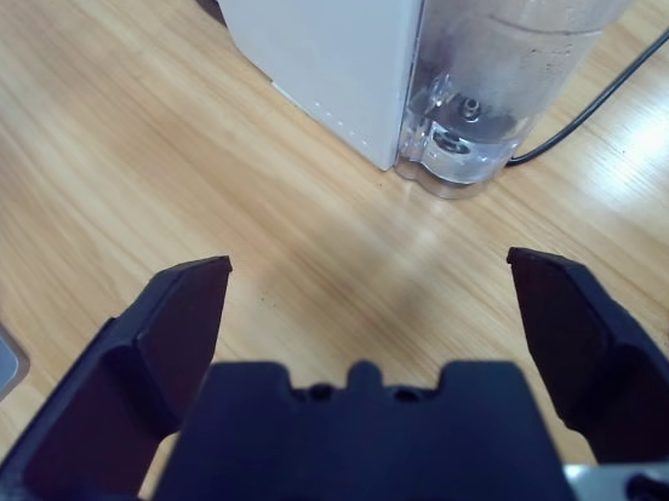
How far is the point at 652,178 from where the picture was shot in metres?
0.269

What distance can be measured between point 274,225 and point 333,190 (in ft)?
0.172

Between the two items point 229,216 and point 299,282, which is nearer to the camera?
point 299,282

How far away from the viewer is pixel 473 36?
152 millimetres

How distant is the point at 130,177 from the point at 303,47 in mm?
164

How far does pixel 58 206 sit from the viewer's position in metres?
0.289

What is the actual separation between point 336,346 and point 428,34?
18.4 cm

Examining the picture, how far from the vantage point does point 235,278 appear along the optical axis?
0.262 m

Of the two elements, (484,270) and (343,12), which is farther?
(484,270)

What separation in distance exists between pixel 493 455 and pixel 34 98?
42.0cm

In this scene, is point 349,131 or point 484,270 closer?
point 484,270

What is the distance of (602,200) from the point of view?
0.265 meters

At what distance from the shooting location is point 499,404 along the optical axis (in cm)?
4.9

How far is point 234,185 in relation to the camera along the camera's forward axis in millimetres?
286

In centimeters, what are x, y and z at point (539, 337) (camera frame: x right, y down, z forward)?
(5.7, 2.4, 9.5)

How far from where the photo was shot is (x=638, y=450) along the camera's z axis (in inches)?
2.48

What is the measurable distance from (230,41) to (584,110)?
30.5 cm

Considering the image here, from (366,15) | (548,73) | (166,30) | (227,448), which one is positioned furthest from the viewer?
(166,30)

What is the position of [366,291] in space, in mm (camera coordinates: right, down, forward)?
(23, 29, 253)

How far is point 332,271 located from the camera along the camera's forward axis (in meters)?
0.259

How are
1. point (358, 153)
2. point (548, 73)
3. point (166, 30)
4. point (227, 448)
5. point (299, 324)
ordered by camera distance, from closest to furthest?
point (227, 448) < point (548, 73) < point (299, 324) < point (358, 153) < point (166, 30)

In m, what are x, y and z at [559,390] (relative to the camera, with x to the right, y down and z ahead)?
(0.056, 0.035, 0.084)

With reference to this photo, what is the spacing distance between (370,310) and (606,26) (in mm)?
190
